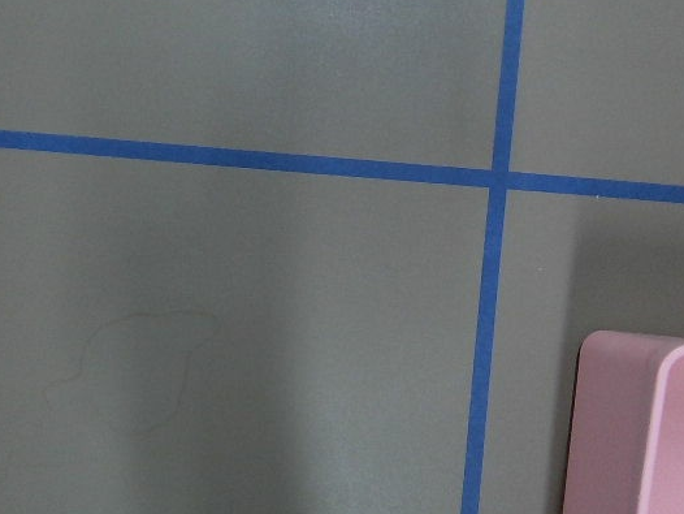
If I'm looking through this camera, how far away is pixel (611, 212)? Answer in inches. roughly 13.5 inches
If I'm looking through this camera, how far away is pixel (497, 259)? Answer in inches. roughly 13.5 inches
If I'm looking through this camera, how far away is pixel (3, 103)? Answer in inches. roughly 13.4 inches
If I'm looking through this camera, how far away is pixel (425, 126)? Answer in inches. roughly 13.4 inches
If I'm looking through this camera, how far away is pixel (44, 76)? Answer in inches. roughly 13.4 inches
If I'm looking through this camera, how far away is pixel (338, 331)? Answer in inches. roughly 13.5 inches
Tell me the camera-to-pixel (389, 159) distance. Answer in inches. roughly 13.4 inches
